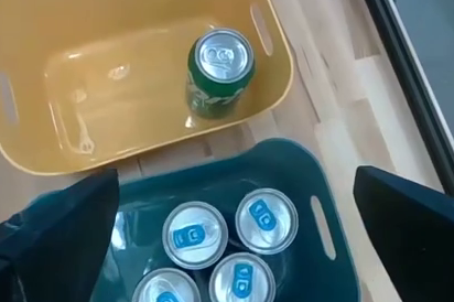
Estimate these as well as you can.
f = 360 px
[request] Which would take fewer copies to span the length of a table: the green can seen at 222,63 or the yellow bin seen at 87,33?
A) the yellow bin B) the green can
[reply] A)
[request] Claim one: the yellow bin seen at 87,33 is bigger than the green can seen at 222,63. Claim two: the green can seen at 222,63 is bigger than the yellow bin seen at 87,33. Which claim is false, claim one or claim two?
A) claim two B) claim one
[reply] A)
